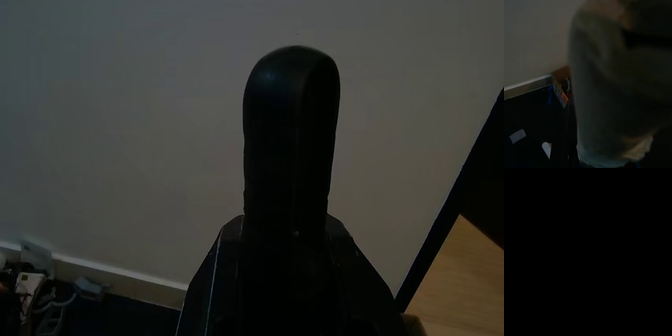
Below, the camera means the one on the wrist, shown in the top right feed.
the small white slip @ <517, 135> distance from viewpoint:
0.68 metres.
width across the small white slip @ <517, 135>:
0.04 metres.
